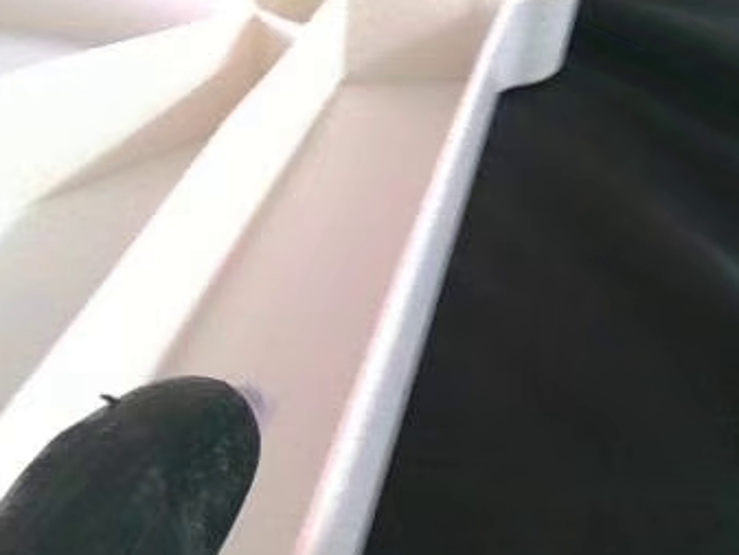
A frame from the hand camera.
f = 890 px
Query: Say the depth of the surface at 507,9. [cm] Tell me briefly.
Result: 30.8 cm, roughly.
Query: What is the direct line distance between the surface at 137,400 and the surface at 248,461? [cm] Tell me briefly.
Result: ~1.5 cm
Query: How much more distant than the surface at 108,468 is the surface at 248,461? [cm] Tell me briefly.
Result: Looks like 2.3 cm.
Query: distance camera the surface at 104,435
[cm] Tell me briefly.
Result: Close to 8.0 cm.
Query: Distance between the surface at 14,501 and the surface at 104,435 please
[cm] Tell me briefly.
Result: That's roughly 1.0 cm.
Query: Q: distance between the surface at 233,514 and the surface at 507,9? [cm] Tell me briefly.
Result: Around 25.3 cm.
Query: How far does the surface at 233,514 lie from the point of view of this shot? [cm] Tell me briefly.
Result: I'd estimate 9.2 cm.
